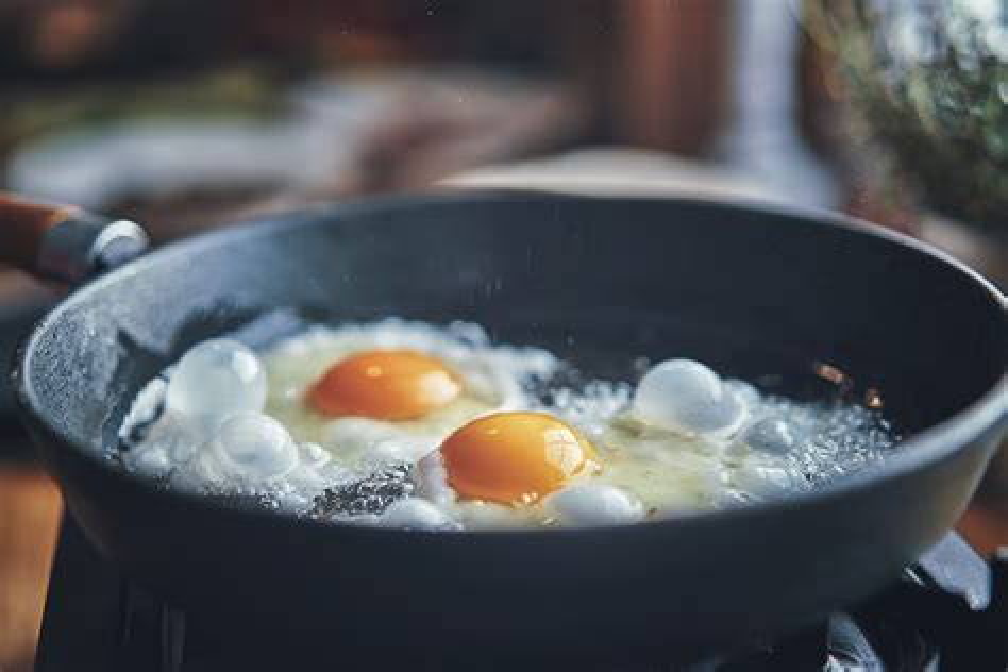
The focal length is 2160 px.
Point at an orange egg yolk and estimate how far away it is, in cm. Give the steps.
Pixel: (385, 385)
Edge pixels: (309, 390), (460, 381)
Span in the image = √((460 − 309)² + (390 − 381)²) = 151 px
Real span ≈ 4.3 cm
Distance = focal length × real span / span in the image = 2160 × 4.3 / 151 = 61.5 cm
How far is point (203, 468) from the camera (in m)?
0.561
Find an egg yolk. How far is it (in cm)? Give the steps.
Pixel: (515, 458)
Edge pixels: (445, 462), (594, 451)
Span in the image = √((594 − 445)² + (462 − 451)²) = 149 px
Real span ≈ 3.8 cm
Distance = focal length × real span / span in the image = 2160 × 3.8 / 149 = 55.1 cm
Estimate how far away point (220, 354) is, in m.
0.602
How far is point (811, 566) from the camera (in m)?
0.466
